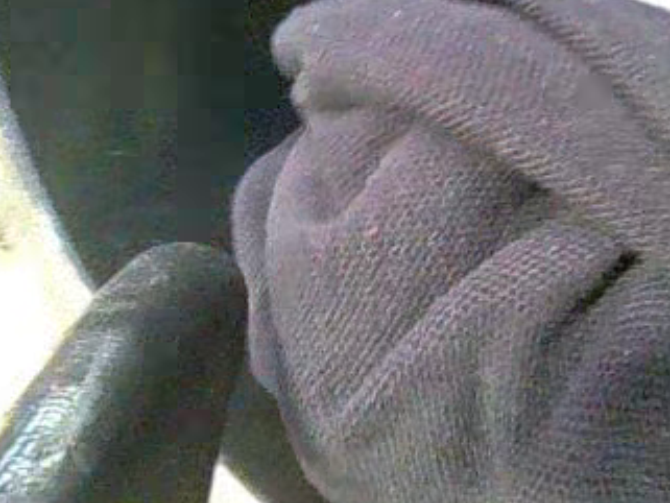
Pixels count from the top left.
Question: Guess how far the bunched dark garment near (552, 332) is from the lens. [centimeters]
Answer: 7.6 cm.

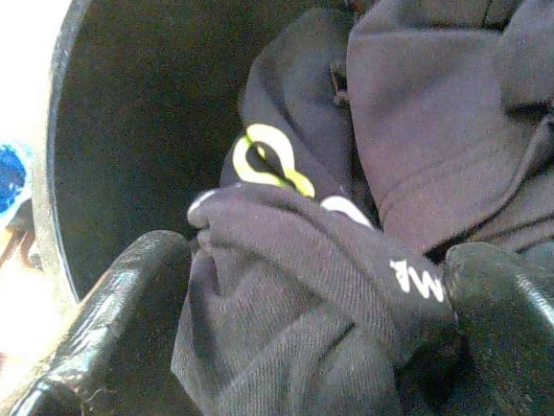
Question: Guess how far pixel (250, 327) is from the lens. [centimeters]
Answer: 10.1 cm.

